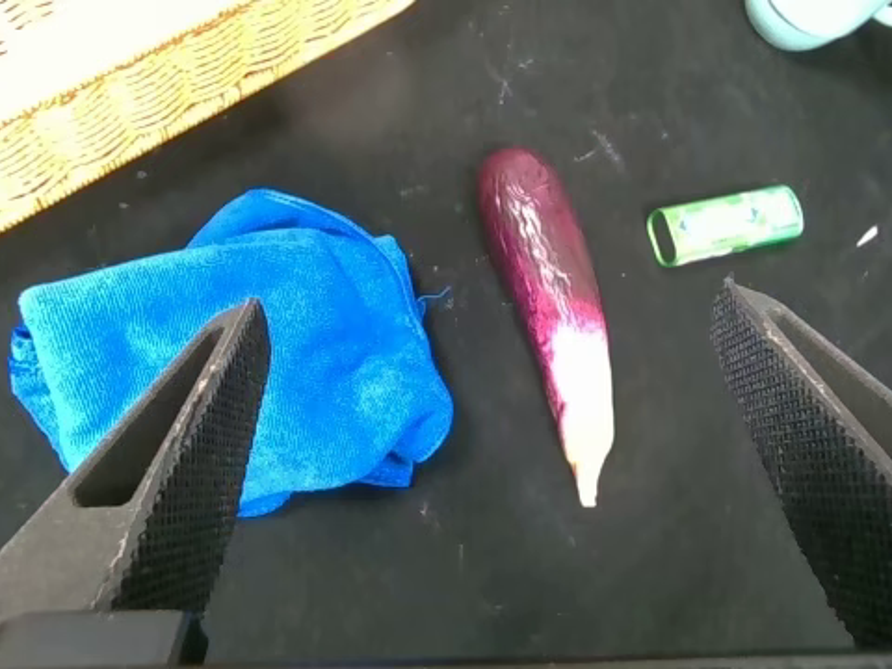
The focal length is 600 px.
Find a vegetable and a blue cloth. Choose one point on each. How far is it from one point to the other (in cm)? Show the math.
Vegetable: at (534, 233), depth ≈ 27.6 cm
Blue cloth: at (355, 415), depth ≈ 23.1 cm
Offset across the image ≈ 10.8 cm
Depth offset = 27.6 - 23.1 = 4.5 cm
Distance = √(offset across the image² + depth offset²) = √(10.8² + 4.5²) = 11.7 cm
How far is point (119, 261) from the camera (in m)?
0.273
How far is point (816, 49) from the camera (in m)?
0.384
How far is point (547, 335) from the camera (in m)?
0.274
